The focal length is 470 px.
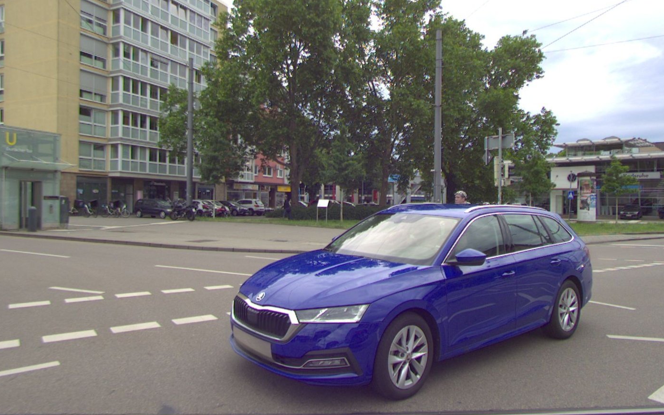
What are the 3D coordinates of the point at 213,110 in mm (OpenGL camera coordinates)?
(-8829, 6937, -35026)

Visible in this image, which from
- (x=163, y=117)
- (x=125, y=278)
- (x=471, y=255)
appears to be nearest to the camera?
(x=471, y=255)

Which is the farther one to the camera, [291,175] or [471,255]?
[291,175]

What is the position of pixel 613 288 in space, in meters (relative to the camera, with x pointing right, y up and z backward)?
(4.91, -1.37, -8.46)

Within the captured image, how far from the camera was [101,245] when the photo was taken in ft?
48.7

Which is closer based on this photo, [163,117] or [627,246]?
[627,246]

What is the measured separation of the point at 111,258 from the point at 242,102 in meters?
28.6

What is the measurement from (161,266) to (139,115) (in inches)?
1333

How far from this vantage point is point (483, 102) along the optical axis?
41.8m

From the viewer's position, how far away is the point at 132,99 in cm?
3952

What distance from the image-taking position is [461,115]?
136ft

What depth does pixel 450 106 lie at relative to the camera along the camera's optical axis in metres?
37.6

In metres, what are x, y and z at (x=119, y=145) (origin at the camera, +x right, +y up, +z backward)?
(-17.52, 4.94, -38.31)

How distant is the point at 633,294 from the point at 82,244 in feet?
48.5

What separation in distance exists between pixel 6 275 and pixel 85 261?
242 cm

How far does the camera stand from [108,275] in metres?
8.71

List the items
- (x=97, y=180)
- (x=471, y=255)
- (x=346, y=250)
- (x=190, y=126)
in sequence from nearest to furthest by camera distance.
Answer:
1. (x=471, y=255)
2. (x=346, y=250)
3. (x=190, y=126)
4. (x=97, y=180)

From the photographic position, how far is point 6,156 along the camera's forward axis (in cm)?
1941

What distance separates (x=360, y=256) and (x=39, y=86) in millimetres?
39512

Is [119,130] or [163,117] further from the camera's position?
[119,130]

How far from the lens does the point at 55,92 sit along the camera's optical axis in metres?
34.6

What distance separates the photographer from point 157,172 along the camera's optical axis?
42.1 m

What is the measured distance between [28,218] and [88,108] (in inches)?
851
